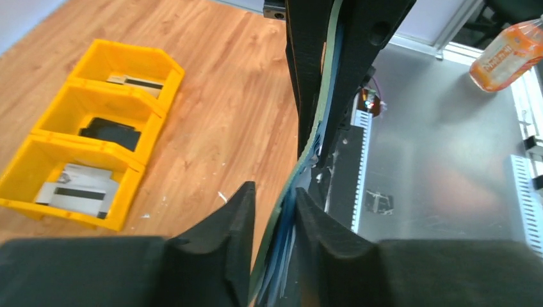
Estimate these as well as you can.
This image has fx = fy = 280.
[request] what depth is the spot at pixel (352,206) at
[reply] About 53.2 centimetres.
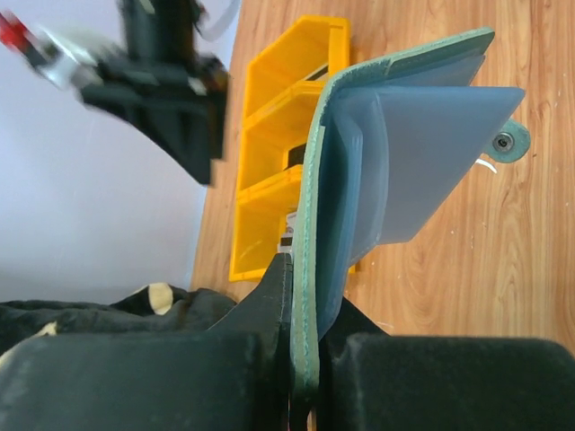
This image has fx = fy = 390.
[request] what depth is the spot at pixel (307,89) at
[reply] About 50.2 centimetres.
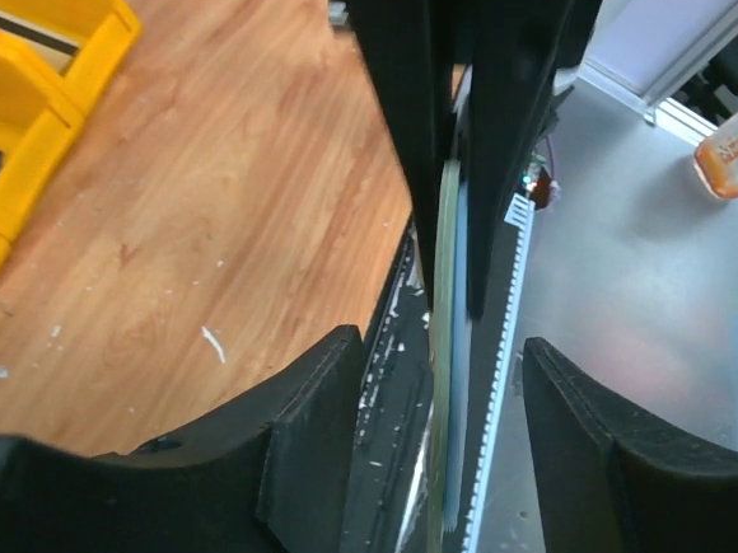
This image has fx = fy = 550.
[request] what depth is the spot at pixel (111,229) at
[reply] About 46.7 centimetres.
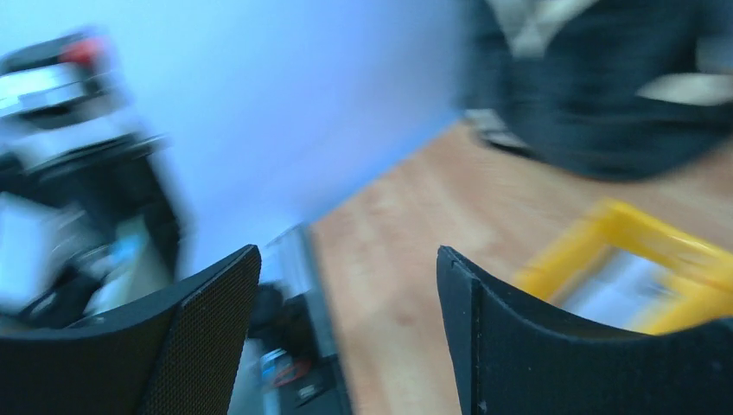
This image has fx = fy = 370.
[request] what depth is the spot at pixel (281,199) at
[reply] About 83.1 centimetres.
